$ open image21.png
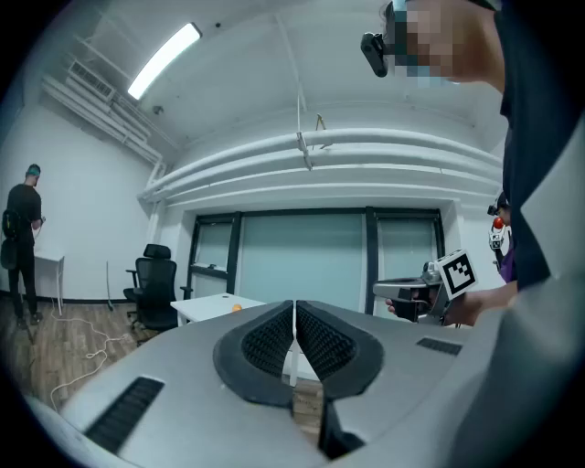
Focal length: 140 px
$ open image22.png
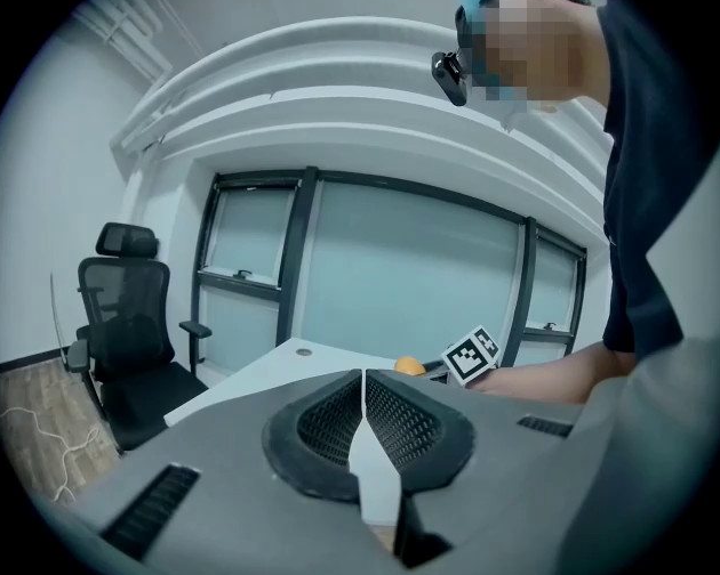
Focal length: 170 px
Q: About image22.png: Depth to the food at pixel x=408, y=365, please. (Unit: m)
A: 0.35
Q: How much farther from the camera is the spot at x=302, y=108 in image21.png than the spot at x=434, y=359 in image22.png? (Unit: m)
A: 0.43
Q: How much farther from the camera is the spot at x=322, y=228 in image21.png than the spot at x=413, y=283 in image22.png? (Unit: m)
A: 0.49
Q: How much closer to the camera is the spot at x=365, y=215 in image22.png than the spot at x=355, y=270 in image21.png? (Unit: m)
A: 0.30
